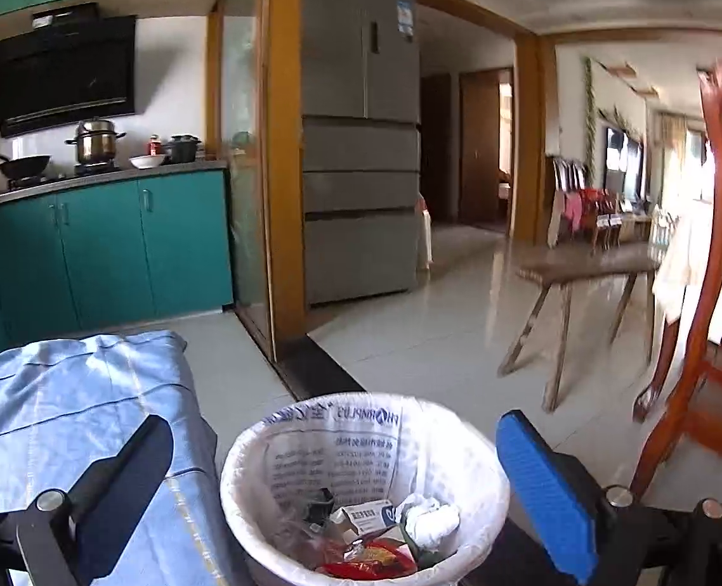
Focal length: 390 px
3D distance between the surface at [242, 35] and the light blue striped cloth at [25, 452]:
1741 millimetres
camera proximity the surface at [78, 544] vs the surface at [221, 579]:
the surface at [78, 544]
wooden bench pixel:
[588, 268]
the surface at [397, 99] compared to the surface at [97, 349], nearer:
the surface at [97, 349]
